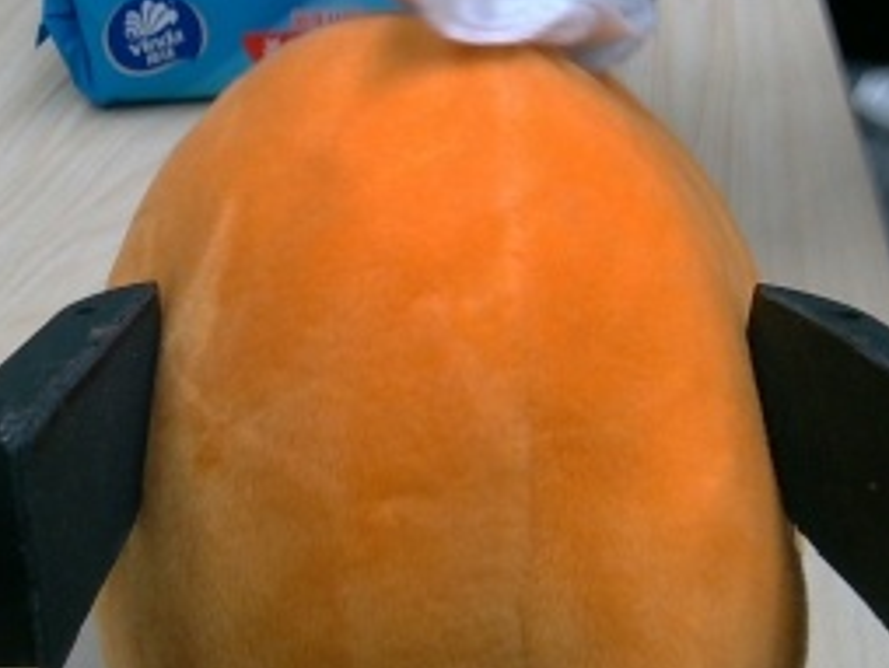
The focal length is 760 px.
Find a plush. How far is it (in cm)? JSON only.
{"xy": [460, 512], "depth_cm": 7.0}
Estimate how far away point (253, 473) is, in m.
0.075
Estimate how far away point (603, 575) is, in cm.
6.9
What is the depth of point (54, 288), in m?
0.229
